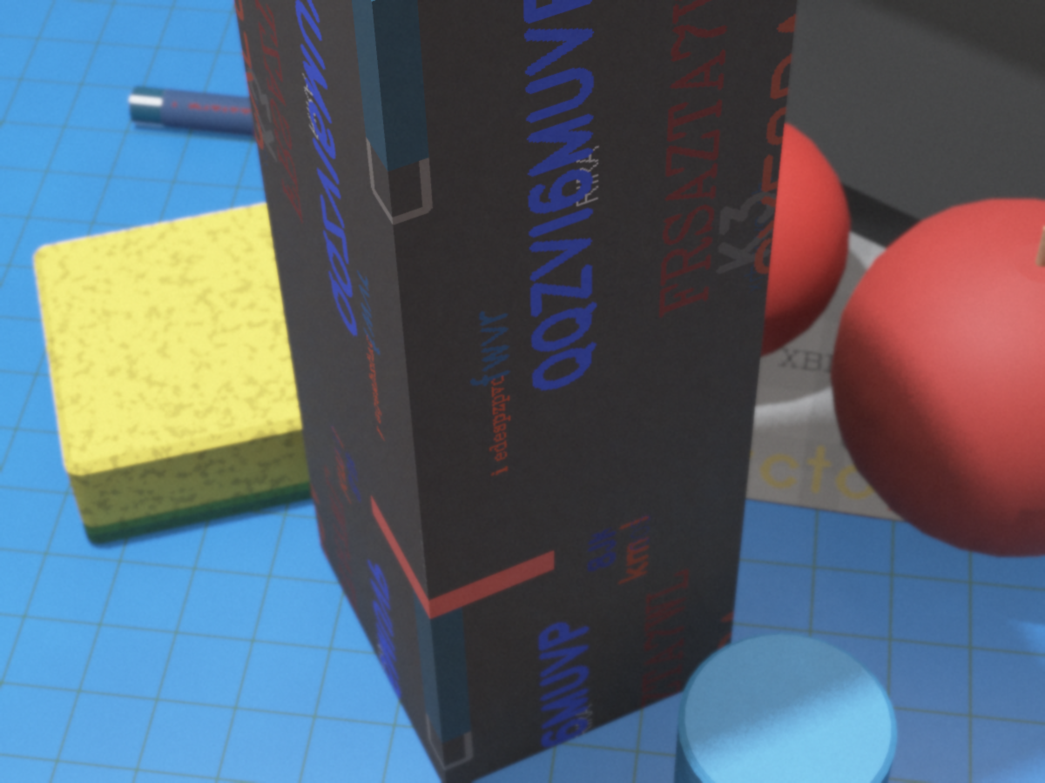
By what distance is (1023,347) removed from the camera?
1.404 ft

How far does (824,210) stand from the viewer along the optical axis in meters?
0.485

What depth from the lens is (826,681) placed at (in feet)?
1.328

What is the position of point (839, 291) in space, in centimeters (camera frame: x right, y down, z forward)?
(8.0, -2.5, 53.3)

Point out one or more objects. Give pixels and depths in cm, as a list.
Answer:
- battery (191, 110): 56.8 cm

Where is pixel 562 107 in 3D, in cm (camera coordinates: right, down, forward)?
(0.6, -4.2, 31.0)

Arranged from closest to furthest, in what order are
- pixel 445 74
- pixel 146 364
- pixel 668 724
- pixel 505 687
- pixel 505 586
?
pixel 445 74 < pixel 505 586 < pixel 505 687 < pixel 668 724 < pixel 146 364

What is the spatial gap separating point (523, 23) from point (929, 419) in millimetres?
174

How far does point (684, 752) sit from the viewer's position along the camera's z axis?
0.397 metres

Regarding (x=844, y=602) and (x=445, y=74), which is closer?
(x=445, y=74)

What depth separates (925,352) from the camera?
43.6 centimetres

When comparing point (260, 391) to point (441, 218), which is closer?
point (441, 218)

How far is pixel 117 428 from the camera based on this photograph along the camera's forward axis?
47.1cm

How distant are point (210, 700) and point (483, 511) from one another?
114 millimetres

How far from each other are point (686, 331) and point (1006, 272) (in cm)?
10.3

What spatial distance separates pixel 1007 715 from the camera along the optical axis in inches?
17.85

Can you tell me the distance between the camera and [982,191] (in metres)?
0.532

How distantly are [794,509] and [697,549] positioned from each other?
7.8 centimetres
